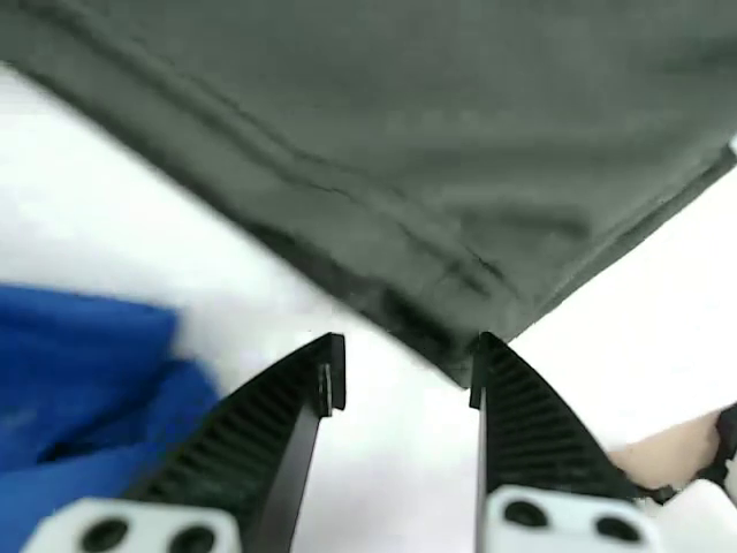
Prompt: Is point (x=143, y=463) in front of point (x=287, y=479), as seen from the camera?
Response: no

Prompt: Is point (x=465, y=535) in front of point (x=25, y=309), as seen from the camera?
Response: no

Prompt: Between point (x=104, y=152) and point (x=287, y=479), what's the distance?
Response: 8.6 cm

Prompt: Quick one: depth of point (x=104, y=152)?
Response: 12.3 cm

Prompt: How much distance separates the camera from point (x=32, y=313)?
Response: 12.1 cm

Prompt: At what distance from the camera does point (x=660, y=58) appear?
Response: 12.1 cm

